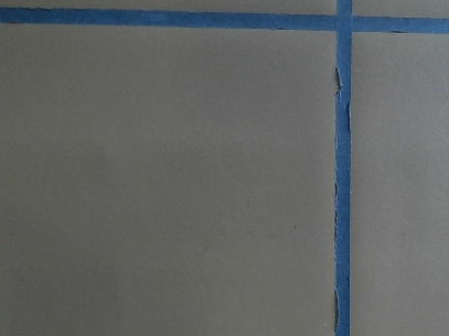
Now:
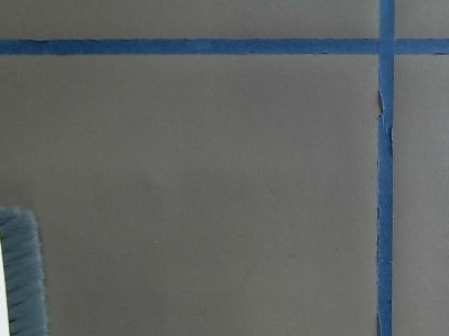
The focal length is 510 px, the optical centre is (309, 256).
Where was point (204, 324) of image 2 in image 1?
[160, 301]
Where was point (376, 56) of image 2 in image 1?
[334, 33]
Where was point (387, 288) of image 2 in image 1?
[345, 264]
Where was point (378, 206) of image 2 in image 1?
[336, 183]
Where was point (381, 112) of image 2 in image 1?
[338, 89]
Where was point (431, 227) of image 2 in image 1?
[388, 204]
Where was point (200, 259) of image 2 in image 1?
[155, 235]
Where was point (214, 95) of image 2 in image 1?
[170, 68]
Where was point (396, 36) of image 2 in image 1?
[353, 13]
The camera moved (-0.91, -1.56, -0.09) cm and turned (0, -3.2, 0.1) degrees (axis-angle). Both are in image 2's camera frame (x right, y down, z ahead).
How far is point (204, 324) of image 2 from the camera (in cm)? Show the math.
Match in image 1: (160, 301)
Lens distortion: small
Corrected for the turn = (160, 301) rotated by (0, 3.2, -0.1) degrees = (191, 301)
Disparity in y = 301 - 324 = -23 px
Pixels from centre = 301 - 256 = 45 px
Depth = (focal length × move down - pixels from centre × move ahead) / disparity = (510 × (-1.56) - 45 × (-0.09)) / (-23) = (-795.6 - (-4.05)) / (-23) = -791.55 / (-23) = 34.4 cm
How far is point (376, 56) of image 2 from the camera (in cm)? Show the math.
Match in image 1: (334, 33)
Lens distortion: small
Corrected for the turn = (334, 33) rotated by (0, 3.2, -0.1) degrees = (362, 32)
Disparity in y = 32 - 56 = -24 px
Pixels from centre = 32 - 256 = -224 px
Depth = (focal length × move down - pixels from centre × move ahead) / disparity = (510 × (-1.56) - (-224) × (-0.09)) / (-24) = (-795.6 - 20.16) / (-24) = -815.76 / (-24) = 34.0 cm
